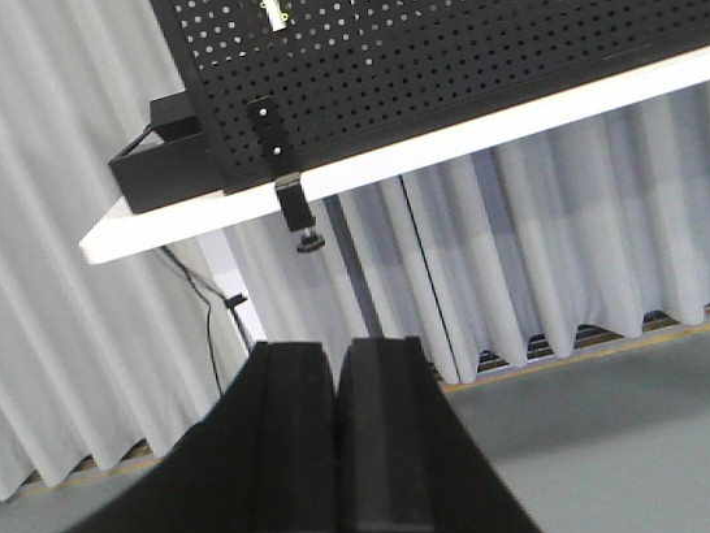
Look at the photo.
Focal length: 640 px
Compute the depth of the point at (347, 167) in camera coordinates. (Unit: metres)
0.701 metres.
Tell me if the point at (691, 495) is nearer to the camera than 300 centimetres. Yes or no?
Yes.
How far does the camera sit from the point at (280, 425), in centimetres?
9.4 centimetres.
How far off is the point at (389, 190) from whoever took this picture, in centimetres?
141.7 centimetres.
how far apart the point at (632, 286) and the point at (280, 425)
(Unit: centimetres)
159.0 centimetres.
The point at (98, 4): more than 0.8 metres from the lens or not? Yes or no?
Yes.
